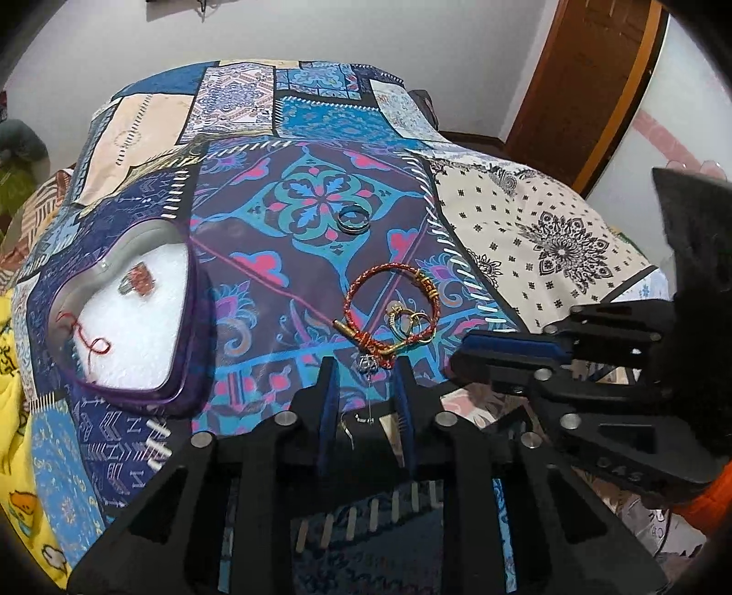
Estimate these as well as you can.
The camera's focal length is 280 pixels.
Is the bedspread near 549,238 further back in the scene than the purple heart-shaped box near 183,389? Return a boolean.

True

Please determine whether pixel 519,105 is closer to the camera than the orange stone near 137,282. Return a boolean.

False

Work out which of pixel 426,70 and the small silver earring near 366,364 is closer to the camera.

The small silver earring near 366,364.

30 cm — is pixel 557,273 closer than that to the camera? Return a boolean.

True

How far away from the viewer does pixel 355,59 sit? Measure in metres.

Approx. 1.041 m.

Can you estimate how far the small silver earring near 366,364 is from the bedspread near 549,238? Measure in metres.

Approx. 0.221 m.

